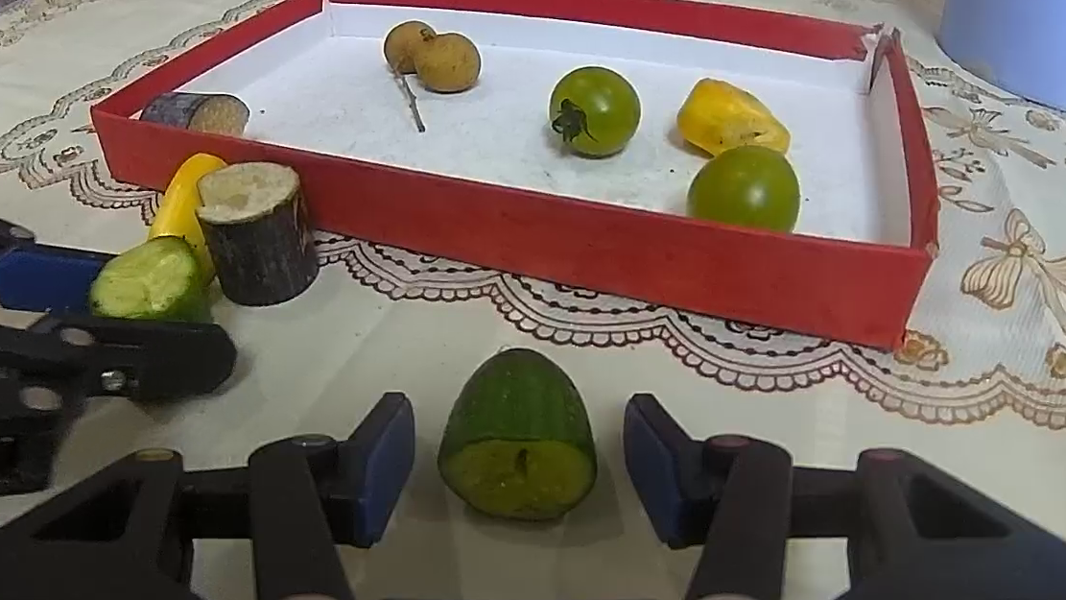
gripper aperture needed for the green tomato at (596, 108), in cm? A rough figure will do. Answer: That'd be about 3 cm.
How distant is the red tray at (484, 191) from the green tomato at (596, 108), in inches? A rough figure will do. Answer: Around 3 in, point to point.
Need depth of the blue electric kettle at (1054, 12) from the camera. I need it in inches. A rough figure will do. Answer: It's about 12 in away.
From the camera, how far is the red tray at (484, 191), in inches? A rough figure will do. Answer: Roughly 8 in from the viewpoint.
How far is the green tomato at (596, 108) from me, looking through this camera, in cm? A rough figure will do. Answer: I'd estimate 26 cm.
